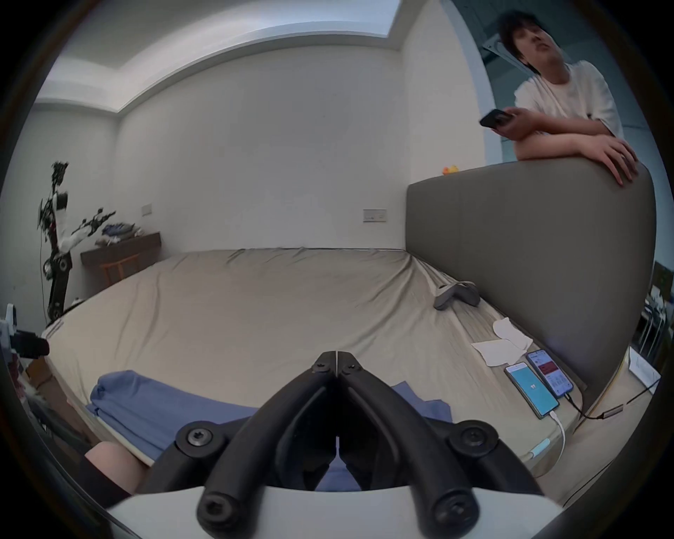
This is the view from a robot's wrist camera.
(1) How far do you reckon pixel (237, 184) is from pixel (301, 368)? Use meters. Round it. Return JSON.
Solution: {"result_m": 1.47}
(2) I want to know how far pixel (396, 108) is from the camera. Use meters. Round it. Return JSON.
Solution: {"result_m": 1.18}
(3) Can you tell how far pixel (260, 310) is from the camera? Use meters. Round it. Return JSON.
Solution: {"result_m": 0.61}
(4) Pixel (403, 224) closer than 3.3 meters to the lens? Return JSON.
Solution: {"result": true}
